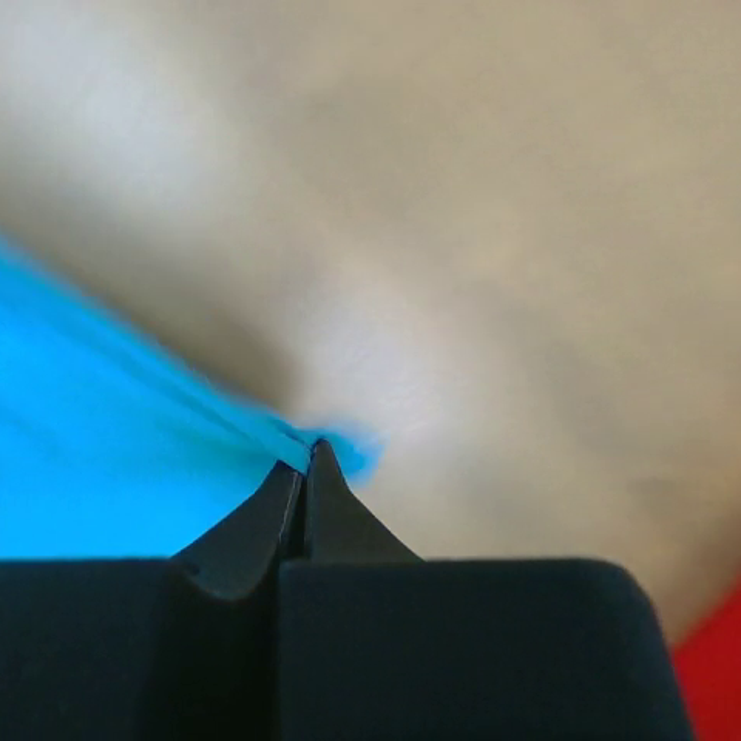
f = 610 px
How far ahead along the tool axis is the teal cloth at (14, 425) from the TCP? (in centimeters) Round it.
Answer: 6 cm.
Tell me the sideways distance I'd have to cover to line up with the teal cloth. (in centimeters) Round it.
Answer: 12 cm to the left.
